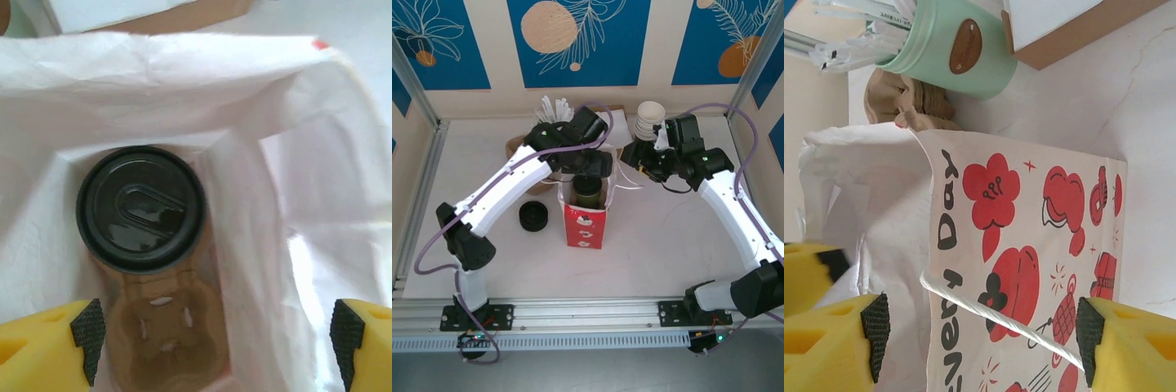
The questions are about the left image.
the brown cardboard carrier seen at (165, 335) sideways distance from gripper (mm; positive means right): -47
side shift to align with the takeout coffee seen at (141, 207) (mm; positive means right): -49
the takeout coffee seen at (141, 207) forward offset from fingertips along the gripper's pointing direction (mm): 121
forward reach from the jaw tips to the brown cardboard carrier seen at (165, 335) (mm): 156
